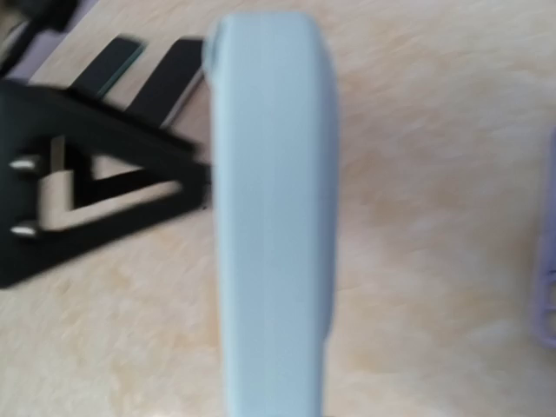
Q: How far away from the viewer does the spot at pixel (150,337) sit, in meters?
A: 0.329
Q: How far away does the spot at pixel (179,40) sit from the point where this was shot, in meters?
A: 0.481
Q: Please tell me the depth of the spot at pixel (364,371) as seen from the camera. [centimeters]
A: 25.7
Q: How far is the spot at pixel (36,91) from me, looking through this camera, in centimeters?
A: 12.3
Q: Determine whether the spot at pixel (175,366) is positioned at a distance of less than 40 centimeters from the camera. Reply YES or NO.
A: YES
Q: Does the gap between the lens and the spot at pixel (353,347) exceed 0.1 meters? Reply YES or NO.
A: YES
